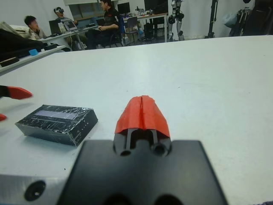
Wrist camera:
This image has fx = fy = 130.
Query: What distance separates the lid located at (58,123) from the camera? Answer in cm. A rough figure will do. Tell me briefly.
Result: 18 centimeters.
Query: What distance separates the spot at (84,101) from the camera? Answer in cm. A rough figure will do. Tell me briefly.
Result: 27 centimeters.
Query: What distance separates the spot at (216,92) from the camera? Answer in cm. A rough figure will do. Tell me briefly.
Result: 22 centimeters.
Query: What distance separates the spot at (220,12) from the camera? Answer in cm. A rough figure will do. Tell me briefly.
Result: 207 centimeters.
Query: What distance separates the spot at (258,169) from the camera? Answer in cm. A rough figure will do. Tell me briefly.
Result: 12 centimeters.
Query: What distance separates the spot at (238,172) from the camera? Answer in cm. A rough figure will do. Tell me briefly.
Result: 12 centimeters.
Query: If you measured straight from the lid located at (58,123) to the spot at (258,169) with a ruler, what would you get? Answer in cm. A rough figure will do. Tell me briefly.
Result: Approximately 24 centimeters.
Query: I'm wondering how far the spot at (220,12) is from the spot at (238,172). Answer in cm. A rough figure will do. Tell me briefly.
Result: Somewhere around 287 centimeters.
